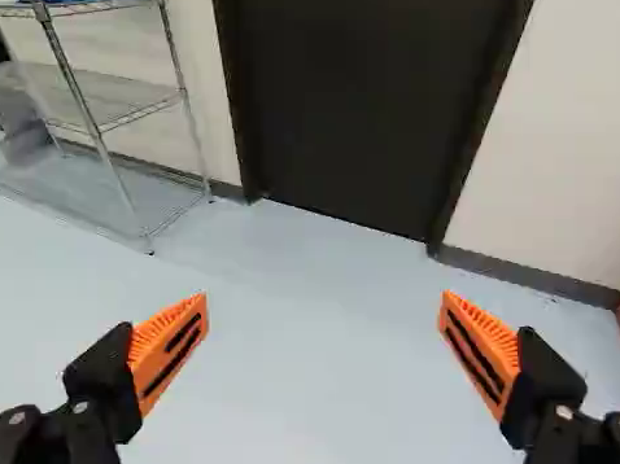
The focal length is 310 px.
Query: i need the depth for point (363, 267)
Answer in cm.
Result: Roughly 132.7 cm
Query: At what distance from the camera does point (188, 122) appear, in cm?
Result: Roughly 137.3 cm
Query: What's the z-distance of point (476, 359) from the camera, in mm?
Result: Roughly 139 mm
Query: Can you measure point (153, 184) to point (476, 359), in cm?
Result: Roughly 188.8 cm
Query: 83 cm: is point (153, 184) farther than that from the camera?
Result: Yes
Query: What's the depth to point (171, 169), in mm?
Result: Roughly 1717 mm
